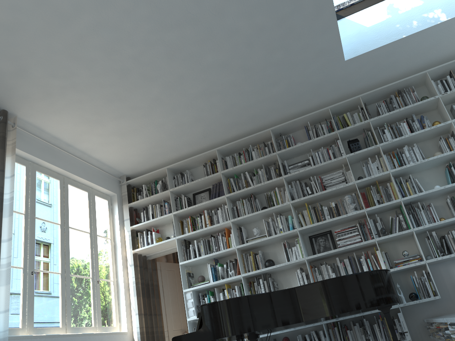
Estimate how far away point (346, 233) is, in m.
4.859
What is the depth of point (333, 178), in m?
5.155
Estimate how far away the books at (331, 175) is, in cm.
518.4
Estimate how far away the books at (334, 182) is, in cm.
514.0
